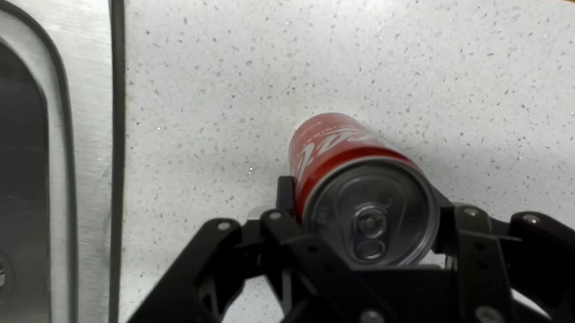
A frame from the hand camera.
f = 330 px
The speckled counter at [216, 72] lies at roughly 8 in from the camera.
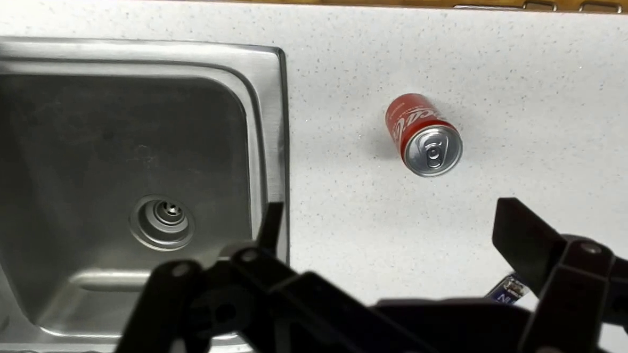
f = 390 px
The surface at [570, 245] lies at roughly 5 in from the camera.
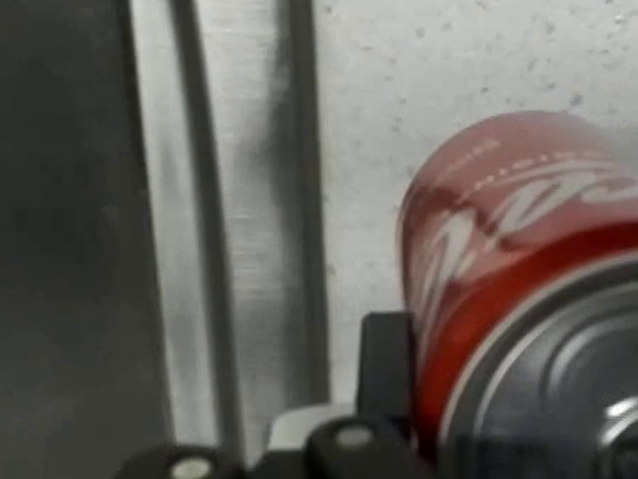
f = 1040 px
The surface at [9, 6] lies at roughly 16 in from the camera.
